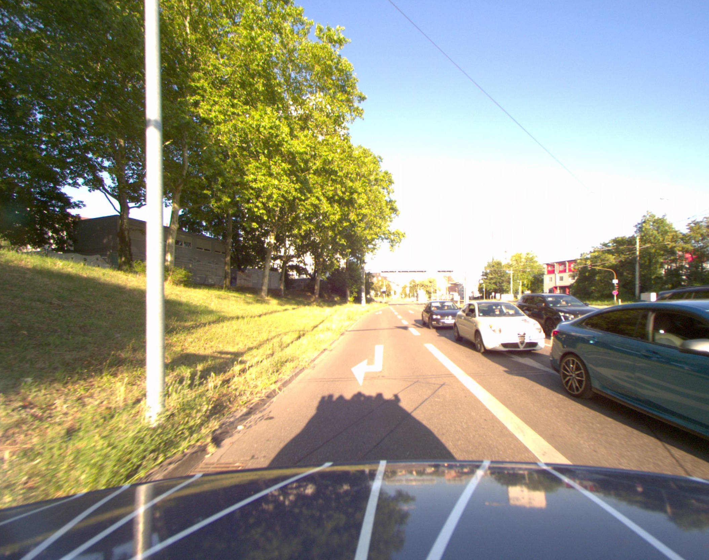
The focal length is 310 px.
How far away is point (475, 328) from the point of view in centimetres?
841

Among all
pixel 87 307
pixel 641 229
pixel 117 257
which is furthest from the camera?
pixel 641 229

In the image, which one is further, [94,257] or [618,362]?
[94,257]

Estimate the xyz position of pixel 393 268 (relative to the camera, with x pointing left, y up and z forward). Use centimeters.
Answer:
(-642, 161, 4749)

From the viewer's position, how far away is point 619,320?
3583 millimetres

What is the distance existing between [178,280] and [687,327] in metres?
19.7

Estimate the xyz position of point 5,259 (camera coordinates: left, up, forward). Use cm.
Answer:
(1126, 58, 1131)

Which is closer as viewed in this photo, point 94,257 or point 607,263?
point 94,257

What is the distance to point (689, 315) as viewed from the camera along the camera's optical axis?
10.1 feet

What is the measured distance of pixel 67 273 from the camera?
12380mm

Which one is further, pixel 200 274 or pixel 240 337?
pixel 200 274

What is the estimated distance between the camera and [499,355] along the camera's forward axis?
7.36 meters

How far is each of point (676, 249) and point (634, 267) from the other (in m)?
11.7

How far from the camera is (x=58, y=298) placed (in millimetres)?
9556

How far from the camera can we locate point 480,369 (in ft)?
22.0

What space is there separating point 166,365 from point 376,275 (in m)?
65.0

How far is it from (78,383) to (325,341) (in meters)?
7.60

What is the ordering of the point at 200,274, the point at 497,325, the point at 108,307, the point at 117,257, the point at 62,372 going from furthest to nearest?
the point at 200,274, the point at 117,257, the point at 108,307, the point at 497,325, the point at 62,372

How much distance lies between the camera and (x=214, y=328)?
11.2 meters

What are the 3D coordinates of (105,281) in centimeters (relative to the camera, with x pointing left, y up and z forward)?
(978, -15, 1330)

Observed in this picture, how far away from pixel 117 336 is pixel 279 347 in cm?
370

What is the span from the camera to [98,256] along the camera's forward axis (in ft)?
86.7

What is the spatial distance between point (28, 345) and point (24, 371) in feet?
4.66
